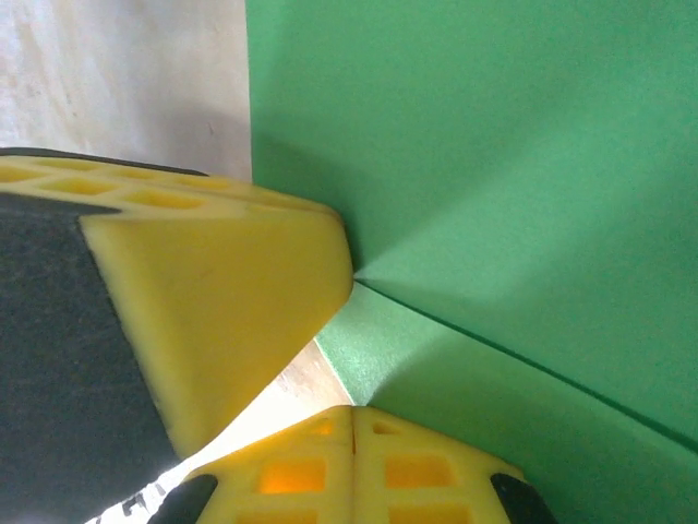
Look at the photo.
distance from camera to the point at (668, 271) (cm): 4.7
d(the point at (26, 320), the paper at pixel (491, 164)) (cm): 6.1
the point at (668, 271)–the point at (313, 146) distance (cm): 5.7
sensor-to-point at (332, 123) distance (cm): 7.3
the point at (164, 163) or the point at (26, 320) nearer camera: point at (26, 320)
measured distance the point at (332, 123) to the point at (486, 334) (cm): 4.3
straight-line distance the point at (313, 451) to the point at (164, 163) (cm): 8.9
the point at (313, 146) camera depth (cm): 7.8
